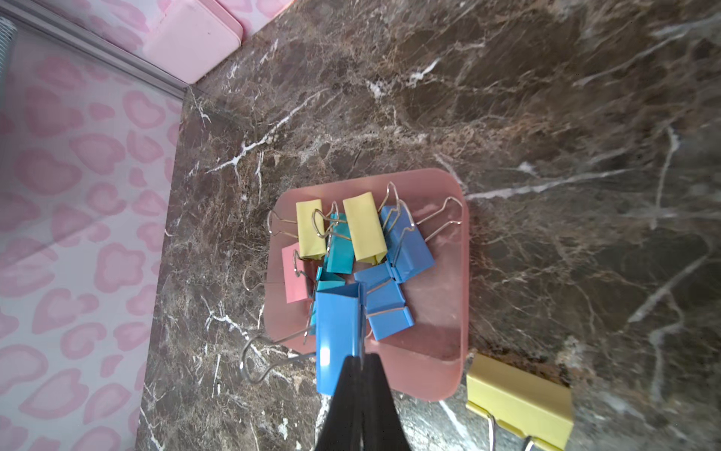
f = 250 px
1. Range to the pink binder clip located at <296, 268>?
About 23.7 cm from the camera.
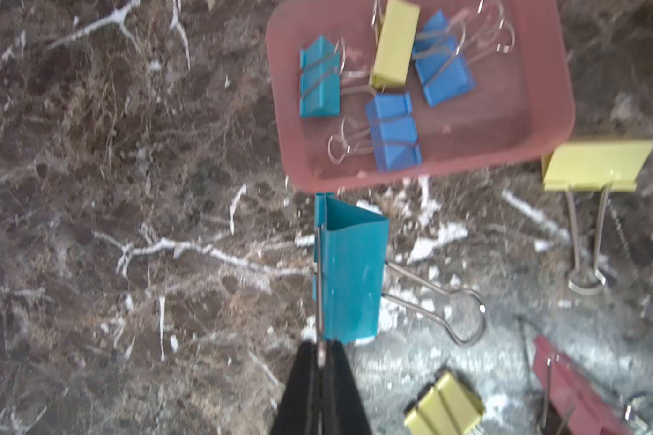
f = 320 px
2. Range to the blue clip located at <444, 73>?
About 22.1 cm from the camera.
